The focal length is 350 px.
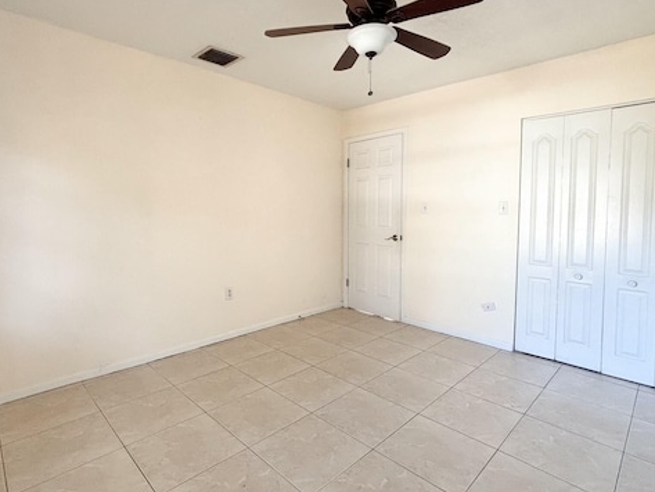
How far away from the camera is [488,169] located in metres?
3.38

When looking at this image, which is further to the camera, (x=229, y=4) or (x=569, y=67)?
(x=569, y=67)

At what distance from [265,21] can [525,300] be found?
314 cm

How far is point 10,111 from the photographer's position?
223 cm

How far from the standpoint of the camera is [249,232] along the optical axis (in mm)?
3676

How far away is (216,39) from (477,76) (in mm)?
2395

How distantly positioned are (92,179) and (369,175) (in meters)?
2.90

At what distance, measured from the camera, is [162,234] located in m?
3.03

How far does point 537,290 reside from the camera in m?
3.20

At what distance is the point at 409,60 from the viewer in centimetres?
292

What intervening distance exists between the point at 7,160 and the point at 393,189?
11.3 ft

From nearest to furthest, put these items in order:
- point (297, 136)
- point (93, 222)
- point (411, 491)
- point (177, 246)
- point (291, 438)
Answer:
point (411, 491), point (291, 438), point (93, 222), point (177, 246), point (297, 136)

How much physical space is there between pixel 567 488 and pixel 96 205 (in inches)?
133

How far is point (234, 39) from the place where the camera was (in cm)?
257

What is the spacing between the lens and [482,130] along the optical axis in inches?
133

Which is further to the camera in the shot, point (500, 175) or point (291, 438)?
point (500, 175)

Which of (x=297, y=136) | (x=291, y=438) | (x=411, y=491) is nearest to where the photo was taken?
(x=411, y=491)

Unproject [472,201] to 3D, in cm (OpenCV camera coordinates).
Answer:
(143, -45, 350)

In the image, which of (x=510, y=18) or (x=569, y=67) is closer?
(x=510, y=18)

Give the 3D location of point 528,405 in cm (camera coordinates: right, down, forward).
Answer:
(135, 106, 247)

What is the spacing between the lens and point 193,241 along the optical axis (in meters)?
3.24

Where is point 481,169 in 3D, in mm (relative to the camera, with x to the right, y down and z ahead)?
(1483, -750, 3420)

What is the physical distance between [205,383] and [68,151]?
1991mm
